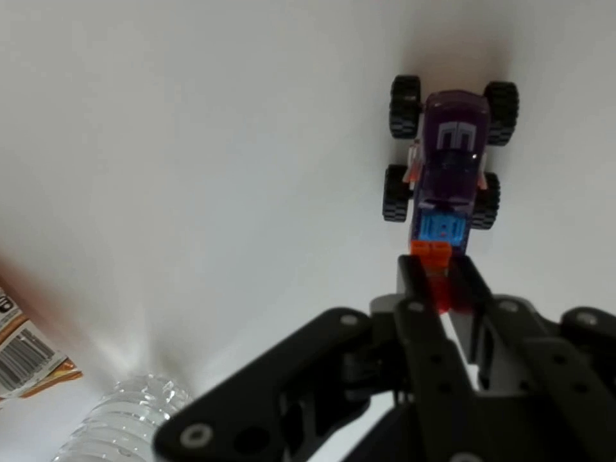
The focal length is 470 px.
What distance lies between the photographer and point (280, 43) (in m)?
0.220

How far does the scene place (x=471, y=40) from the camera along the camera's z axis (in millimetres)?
204

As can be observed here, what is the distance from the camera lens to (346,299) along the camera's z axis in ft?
0.880

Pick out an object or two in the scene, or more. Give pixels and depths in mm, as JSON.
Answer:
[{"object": "toy truck", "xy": [454, 160], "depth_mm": 183}]

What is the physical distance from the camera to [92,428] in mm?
279

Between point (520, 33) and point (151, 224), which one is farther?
point (151, 224)

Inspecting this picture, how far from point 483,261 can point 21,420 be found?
339mm

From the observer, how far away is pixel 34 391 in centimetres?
29.4

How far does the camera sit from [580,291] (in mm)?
241

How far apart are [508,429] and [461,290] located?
0.065 meters

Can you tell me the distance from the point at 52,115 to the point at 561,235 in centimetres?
26.8

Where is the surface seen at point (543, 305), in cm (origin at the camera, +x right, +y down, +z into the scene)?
(12.9, 4.1, 24.8)

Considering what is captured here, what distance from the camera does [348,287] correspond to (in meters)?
0.265

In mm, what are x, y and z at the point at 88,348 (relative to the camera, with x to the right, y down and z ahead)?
(-140, 75, 316)

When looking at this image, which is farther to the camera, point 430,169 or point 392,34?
point 392,34

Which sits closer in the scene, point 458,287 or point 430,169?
point 458,287

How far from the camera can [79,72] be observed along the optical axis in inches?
9.58

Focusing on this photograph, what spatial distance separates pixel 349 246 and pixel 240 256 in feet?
0.203
